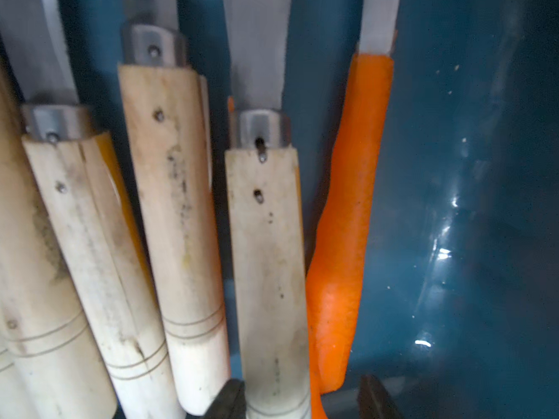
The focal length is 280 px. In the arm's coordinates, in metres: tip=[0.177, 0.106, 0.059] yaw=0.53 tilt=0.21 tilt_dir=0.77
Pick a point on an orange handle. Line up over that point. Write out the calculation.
Orange handle: pixel (346, 225)
Where the gripper would land: (304, 393)
Gap right in the image: about 0.023 m
Gap up in the image: about 0.042 m
Image right, in the arm's axes = (cos(yaw), sin(yaw)) = (cos(0.53), sin(0.53)) = (0.863, 0.506)
Image up, in the arm's axes = (-sin(yaw), cos(yaw)) = (-0.506, 0.863)
Move = gap right * image right + gap up * image up = 0.023 * (0.863, 0.506) + 0.042 * (-0.506, 0.863) = (-0.001, 0.048) m
Goal = tip + move = (0.177, 0.106) + (-0.001, 0.048) = (0.176, 0.154) m
Length of the move = sqrt((-0.001)^2 + 0.048^2) = 0.048 m
Lined up before moving (within 0.02 m)? 0.048 >= 0.02, so no
